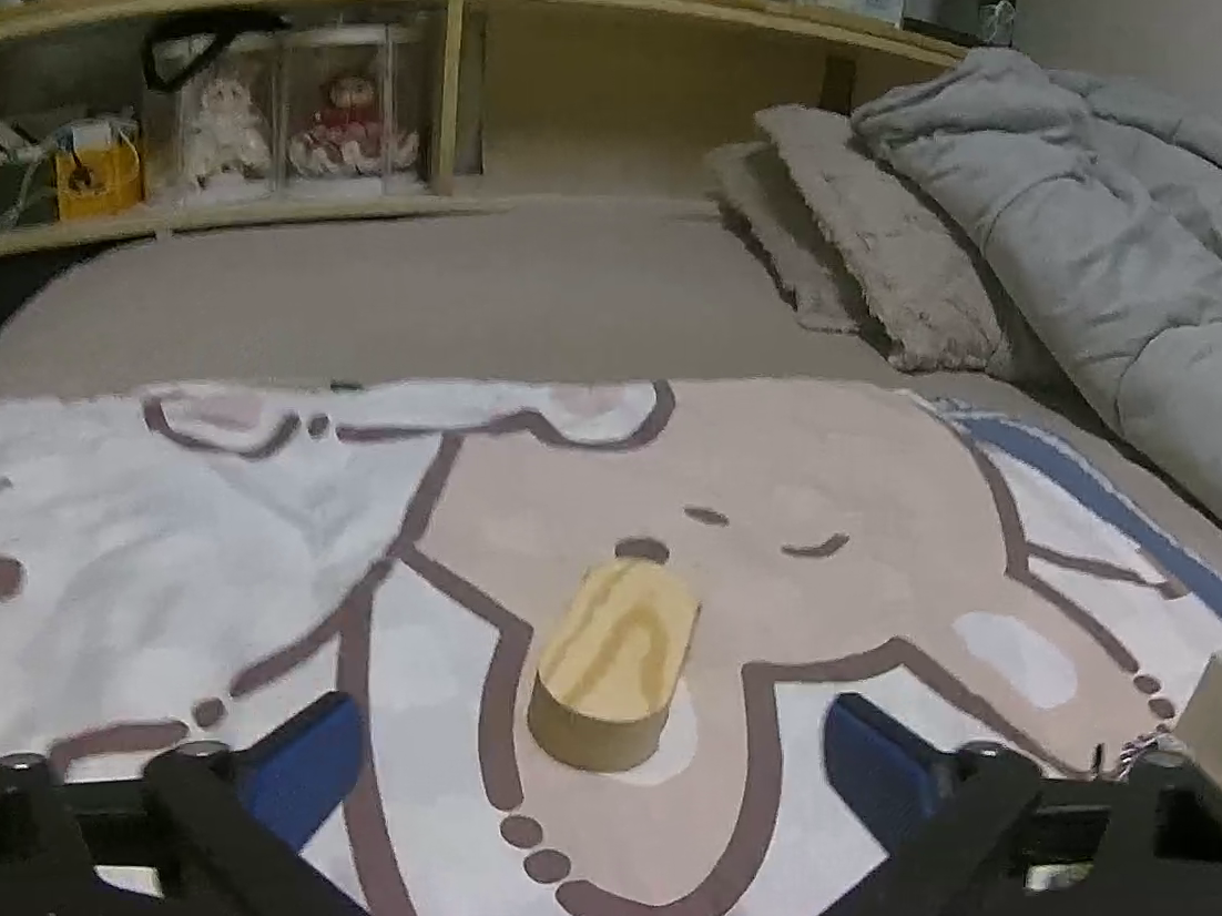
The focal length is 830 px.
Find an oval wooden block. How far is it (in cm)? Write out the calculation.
Pixel: (611, 661)
Opposite edges: (547, 643), (675, 684)
Span in pixels = √((675 - 547)² + (684 - 643)²) = 134 px
Physical span ≈ 4.4 cm
Depth = focal length × physical span / span in pixels = 830 × 4.4 / 134 = 27.3 cm
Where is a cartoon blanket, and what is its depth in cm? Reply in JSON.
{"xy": [100, 581], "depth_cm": 29.1}
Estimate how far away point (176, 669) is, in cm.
25.7
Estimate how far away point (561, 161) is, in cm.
115.9
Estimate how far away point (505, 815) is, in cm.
22.6
